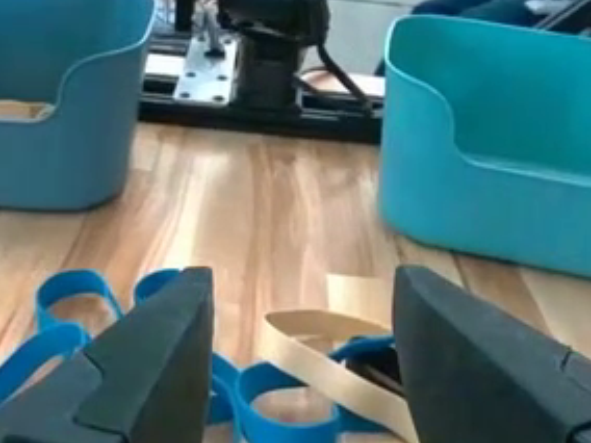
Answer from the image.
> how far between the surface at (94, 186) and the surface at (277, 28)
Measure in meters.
The surface at (94, 186) and the surface at (277, 28) sit about 0.207 m from each other.
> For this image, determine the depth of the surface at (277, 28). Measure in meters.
In this image, the depth of the surface at (277, 28) is roughly 0.548 m.
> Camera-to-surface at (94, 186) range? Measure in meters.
Measured from the camera, the surface at (94, 186) is 0.448 m away.
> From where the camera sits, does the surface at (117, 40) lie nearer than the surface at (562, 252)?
nope
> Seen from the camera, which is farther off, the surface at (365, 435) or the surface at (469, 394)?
Between the surface at (365, 435) and the surface at (469, 394), the one lying at greater depth is the surface at (365, 435).
